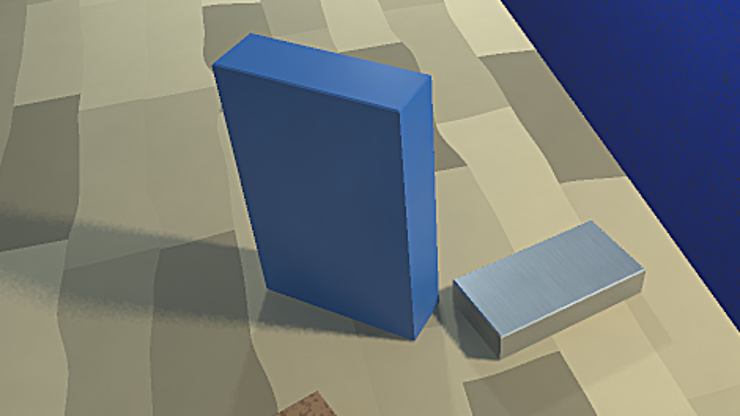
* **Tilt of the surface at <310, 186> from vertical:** 0°
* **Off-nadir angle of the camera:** 50°
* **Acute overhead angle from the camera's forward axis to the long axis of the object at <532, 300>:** 67°
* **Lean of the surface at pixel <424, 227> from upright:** 0°
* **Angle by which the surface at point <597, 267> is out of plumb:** 90°
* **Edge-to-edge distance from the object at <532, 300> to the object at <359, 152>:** 0.008 meters
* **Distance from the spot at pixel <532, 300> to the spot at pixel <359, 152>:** 0.133 meters
